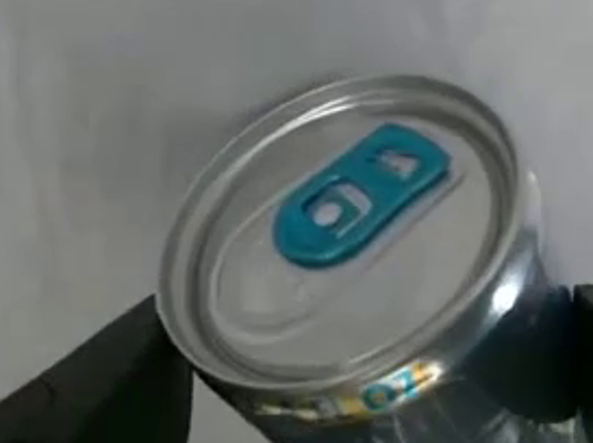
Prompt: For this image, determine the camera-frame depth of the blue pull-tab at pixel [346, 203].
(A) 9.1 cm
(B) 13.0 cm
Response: (A) 9.1 cm

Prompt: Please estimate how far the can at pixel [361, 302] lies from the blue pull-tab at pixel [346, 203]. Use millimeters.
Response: 15 mm.

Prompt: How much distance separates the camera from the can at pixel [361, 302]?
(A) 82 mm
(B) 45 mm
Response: (A) 82 mm

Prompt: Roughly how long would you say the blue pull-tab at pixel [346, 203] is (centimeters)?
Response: 2.4 cm.

